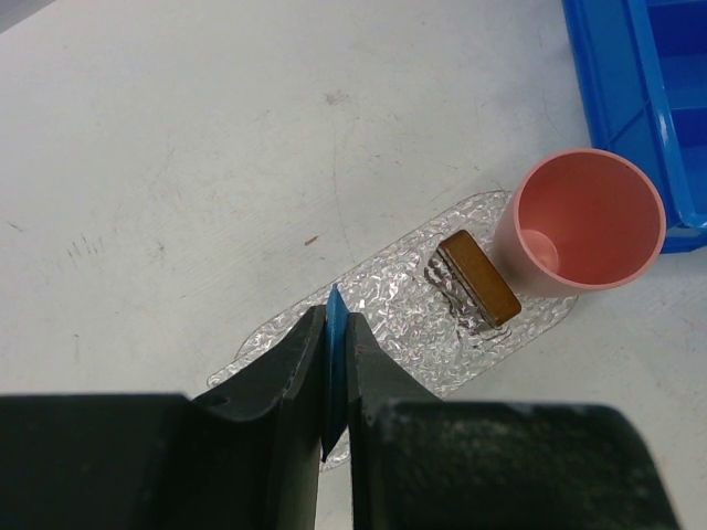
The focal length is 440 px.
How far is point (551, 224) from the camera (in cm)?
31.3
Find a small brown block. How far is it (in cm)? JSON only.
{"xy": [477, 277], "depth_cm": 25.1}
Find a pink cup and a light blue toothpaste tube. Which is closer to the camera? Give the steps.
Pink cup: at (584, 221), depth ≈ 28.3 cm
Light blue toothpaste tube: at (336, 310), depth ≈ 13.3 cm
Depths: 13.3 < 28.3
Closer to the camera: light blue toothpaste tube
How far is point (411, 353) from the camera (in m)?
0.32
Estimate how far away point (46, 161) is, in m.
0.38
